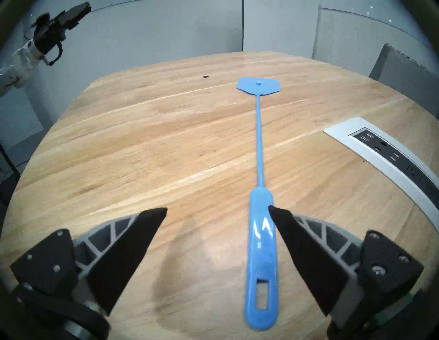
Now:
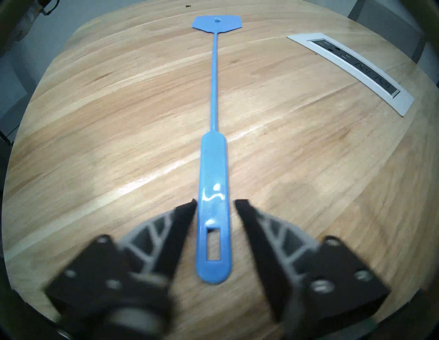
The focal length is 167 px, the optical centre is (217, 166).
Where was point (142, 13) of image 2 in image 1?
[156, 82]
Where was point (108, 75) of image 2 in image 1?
[92, 189]
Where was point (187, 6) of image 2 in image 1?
[204, 76]
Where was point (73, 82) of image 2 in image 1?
[54, 186]
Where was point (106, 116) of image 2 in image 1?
hidden
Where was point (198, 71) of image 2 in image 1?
[209, 206]
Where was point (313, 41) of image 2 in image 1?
[355, 135]
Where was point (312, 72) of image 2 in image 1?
[366, 204]
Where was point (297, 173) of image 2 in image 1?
out of view
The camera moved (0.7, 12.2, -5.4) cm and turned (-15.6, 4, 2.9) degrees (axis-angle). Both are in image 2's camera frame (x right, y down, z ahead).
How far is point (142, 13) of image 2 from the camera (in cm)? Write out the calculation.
In image 1: (156, 82)
Lens distortion: too large to triangulate
Depth: about 42.7 cm
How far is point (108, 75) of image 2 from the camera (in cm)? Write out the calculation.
In image 1: (92, 189)
Lens distortion: too large to triangulate
Depth: about 22.1 cm
